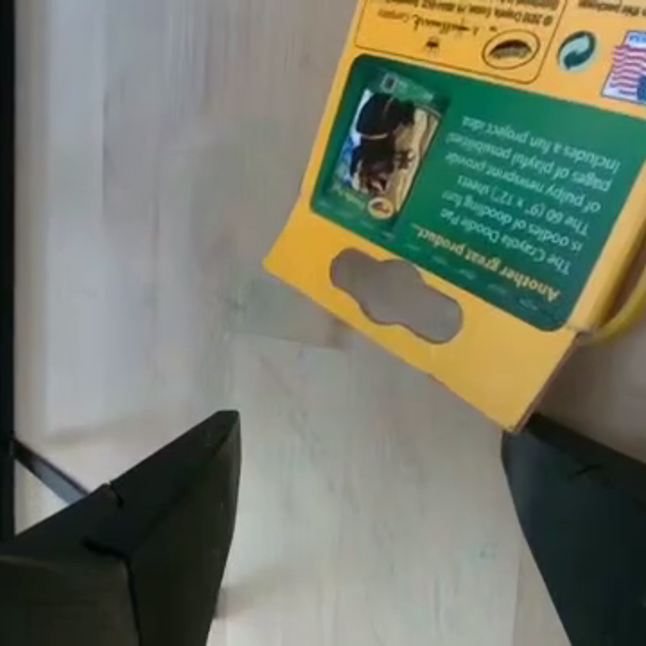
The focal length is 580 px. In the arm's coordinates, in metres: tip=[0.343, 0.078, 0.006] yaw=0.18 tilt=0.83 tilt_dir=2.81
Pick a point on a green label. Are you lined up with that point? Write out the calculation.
Green label: at (512, 180)
Where the gripper would land if lowered straight down: (429, 419)
Offset right in the picture ≈ 0.028 m
Offset up in the picture ≈ 0.042 m
Picture right, in the arm's axes = (cos(yaw), sin(yaw)) = (cos(0.18), sin(0.18)) = (0.984, 0.179)
Picture up, in the arm's axes = (-sin(yaw), cos(yaw)) = (-0.179, 0.984)
Move = offset right × picture right + offset up × picture up = 0.028 × (0.984, 0.179) + 0.042 × (-0.179, 0.984) = (0.020, 0.046) m
Goal = tip + move = (0.343, 0.078) + (0.020, 0.046) = (0.363, 0.124) m
Length of the move = √(0.020² + 0.046²) = 0.050 m
Lined up (within 0.02 m)? 0.050 ≥ 0.02, so no
